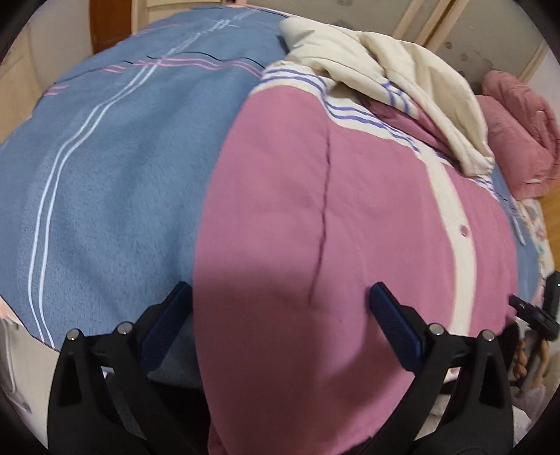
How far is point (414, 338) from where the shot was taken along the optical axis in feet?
0.202

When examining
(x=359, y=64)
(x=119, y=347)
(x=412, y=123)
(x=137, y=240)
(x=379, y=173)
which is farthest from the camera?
(x=412, y=123)

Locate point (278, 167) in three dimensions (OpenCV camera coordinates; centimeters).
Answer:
(-0.1, -3.2, 12.1)

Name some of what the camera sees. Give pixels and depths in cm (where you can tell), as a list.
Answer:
- large pink padded jacket (350, 217)
- blue blanket (104, 157): 12.1 cm
- folded pink quilt (517, 133)

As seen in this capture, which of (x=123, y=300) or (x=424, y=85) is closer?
(x=123, y=300)

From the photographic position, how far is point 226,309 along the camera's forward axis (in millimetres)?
90

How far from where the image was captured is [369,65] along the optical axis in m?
0.212

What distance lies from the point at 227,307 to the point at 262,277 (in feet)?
0.071

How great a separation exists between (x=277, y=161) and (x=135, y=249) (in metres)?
0.099

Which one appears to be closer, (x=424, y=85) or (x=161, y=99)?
(x=161, y=99)

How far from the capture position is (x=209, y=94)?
17.3cm

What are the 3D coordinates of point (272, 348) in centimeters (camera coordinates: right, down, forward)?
(-0.3, 5.6, 8.5)

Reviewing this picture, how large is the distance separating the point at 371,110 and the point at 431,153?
10.9 centimetres

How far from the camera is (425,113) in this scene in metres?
0.232

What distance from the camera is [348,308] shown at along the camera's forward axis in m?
0.103

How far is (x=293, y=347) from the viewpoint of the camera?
87mm

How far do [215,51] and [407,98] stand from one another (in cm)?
27.5

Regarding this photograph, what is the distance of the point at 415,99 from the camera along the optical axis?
22.6cm
